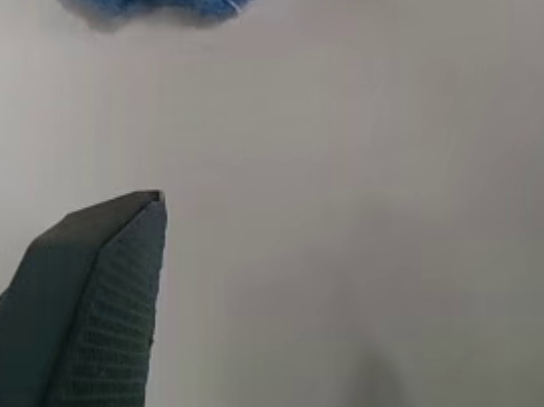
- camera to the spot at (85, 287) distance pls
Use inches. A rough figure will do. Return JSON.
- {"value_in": 3}
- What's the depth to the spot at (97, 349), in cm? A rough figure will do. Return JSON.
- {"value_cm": 7}
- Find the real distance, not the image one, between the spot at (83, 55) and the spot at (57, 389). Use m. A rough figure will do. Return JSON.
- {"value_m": 0.13}
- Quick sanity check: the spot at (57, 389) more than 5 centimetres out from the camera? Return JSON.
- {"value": true}
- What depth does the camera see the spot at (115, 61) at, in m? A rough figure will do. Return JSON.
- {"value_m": 0.18}
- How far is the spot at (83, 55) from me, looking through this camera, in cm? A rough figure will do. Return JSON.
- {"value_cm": 18}
